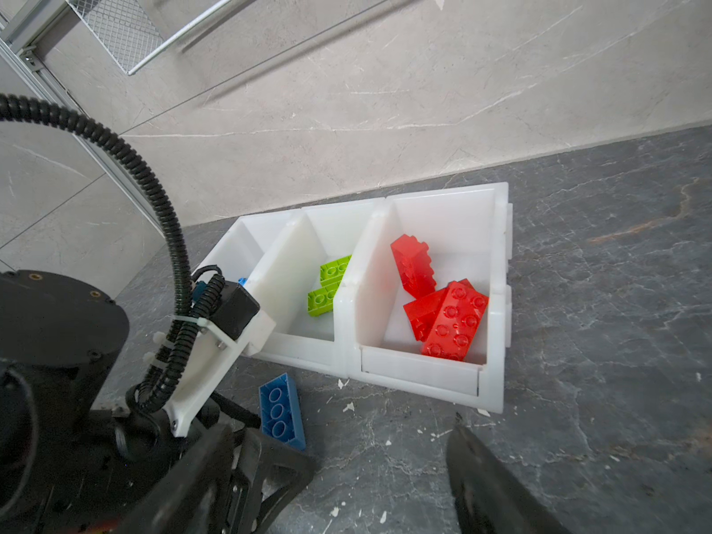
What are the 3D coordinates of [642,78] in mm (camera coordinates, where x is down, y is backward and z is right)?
(-210, -375, 339)

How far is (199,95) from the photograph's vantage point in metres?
0.531

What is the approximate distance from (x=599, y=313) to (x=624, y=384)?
0.057 m

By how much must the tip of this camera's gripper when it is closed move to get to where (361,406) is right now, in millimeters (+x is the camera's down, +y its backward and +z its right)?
(67, -175, 10)

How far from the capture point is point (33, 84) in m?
0.565

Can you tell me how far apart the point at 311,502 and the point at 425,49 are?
495 mm

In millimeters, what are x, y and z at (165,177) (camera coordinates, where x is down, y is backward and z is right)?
(-201, -692, -459)

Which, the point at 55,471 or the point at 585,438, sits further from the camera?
the point at 585,438

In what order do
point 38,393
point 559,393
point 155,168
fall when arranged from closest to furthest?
point 38,393 → point 559,393 → point 155,168

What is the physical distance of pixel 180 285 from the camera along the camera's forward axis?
0.148m

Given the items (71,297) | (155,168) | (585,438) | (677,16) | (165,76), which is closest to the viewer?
(71,297)

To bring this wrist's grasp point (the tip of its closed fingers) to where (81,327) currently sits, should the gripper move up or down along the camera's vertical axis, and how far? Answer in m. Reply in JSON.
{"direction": "up", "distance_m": 0.027}

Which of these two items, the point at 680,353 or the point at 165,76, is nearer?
the point at 680,353

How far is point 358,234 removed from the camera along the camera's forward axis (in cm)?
37.9

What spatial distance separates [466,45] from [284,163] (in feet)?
1.151

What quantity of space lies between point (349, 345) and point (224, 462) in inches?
6.83

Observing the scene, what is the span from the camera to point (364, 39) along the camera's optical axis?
414mm

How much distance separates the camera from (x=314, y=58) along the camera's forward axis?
1.462 feet

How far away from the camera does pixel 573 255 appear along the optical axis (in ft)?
0.993

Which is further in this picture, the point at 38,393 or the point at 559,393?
the point at 559,393

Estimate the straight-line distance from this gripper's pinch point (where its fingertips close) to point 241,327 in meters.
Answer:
0.127

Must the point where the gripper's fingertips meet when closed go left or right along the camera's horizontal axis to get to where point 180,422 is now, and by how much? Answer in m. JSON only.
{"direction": "left", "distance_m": 0.096}

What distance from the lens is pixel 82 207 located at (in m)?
0.633

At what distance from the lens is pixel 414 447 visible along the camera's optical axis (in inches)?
9.20

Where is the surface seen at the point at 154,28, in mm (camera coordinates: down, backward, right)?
(-357, -460, -323)

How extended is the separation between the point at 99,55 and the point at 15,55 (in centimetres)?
17.9

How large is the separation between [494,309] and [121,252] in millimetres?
836
